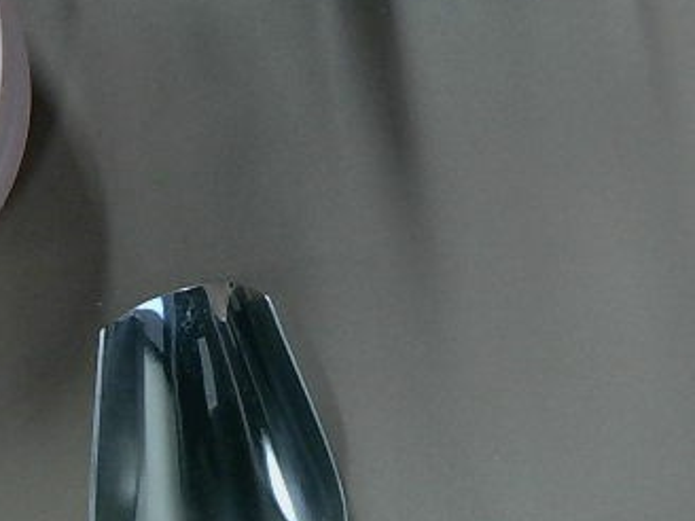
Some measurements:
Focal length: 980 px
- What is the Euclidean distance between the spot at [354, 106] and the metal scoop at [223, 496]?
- 16.8 cm
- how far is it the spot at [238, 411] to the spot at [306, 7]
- 17.3 cm
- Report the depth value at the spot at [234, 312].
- 40.2 cm
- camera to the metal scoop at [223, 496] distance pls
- 38.2 cm
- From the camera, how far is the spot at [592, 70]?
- 40.6 cm
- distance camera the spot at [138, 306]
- 41.8 cm
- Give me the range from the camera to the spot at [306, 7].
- 42.1 cm
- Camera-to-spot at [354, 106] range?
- 41.5 cm
